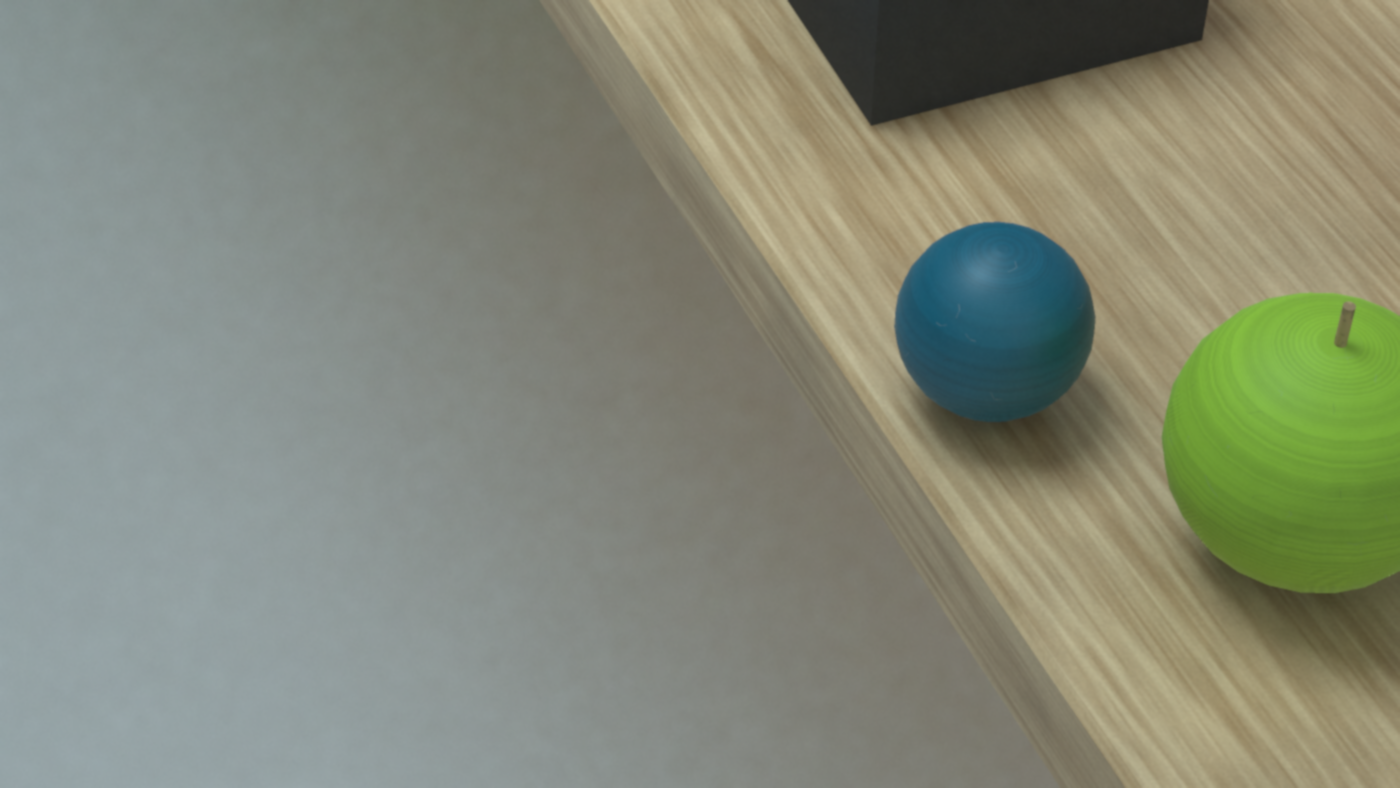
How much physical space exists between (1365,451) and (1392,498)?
1.1cm

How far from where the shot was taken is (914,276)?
0.581 meters

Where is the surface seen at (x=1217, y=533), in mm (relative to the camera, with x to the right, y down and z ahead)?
(102, 28, 545)

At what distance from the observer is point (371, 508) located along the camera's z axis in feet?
4.598

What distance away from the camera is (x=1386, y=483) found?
52.7cm

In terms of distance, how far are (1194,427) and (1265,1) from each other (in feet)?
0.644

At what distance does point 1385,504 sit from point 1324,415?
21mm

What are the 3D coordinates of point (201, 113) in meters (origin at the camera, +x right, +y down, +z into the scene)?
(-0.293, -0.165, 1.614)

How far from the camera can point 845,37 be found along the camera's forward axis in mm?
665

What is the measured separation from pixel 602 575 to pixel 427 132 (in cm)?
35.4

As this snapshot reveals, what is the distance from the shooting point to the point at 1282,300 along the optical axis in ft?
1.806

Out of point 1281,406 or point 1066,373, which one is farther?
point 1066,373

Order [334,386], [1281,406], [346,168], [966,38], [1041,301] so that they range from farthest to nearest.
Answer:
[346,168] → [334,386] → [966,38] → [1041,301] → [1281,406]

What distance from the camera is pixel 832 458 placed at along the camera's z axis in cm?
142.7

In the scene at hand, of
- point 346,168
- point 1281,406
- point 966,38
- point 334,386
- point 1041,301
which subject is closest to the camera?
point 1281,406

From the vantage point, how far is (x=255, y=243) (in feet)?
5.044

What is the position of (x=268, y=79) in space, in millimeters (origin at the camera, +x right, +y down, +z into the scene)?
(-257, -187, 1636)

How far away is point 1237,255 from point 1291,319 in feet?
0.311

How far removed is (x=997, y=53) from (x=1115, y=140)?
0.035m

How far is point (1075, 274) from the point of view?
57.9cm

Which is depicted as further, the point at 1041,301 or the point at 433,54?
the point at 433,54

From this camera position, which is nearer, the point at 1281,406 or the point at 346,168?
the point at 1281,406

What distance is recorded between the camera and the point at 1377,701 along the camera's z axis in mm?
546
